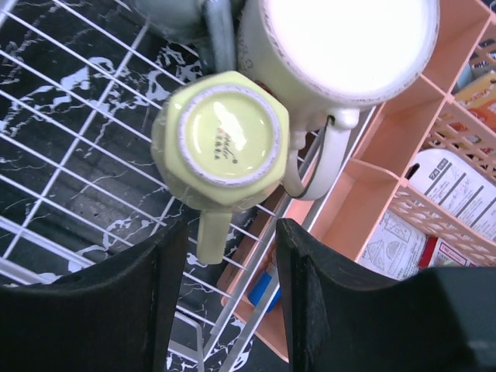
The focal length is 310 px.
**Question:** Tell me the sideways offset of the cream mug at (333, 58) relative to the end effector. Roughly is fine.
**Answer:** From here, 5cm to the right.

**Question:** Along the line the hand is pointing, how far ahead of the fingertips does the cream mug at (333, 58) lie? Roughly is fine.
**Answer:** 6cm.

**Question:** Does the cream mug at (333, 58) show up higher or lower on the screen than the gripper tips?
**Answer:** The cream mug at (333, 58) is higher in the camera image.

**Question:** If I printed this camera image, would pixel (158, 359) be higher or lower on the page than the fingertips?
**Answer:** Pixel (158, 359) is lower in the camera image.

